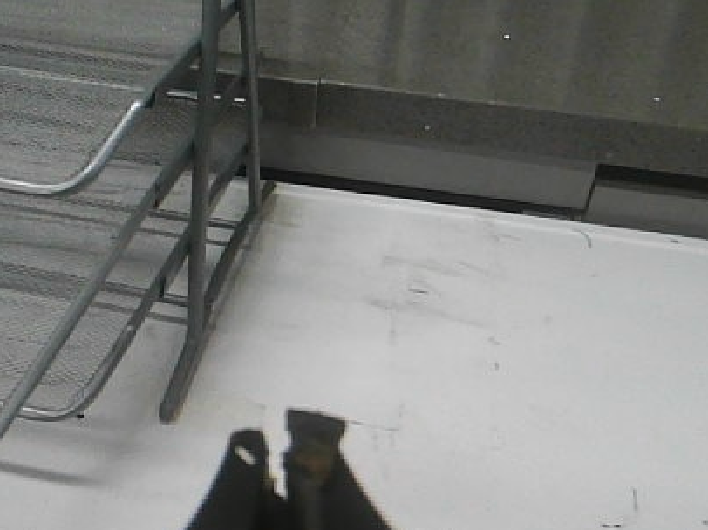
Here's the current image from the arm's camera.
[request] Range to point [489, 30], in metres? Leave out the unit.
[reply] 0.817
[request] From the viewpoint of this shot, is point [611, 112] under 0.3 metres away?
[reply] no
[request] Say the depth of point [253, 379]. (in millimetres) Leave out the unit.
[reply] 518
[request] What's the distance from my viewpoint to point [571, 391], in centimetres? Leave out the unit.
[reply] 54.3
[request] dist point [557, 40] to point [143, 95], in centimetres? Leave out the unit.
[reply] 51.0
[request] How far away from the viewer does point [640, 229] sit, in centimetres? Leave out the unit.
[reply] 72.0
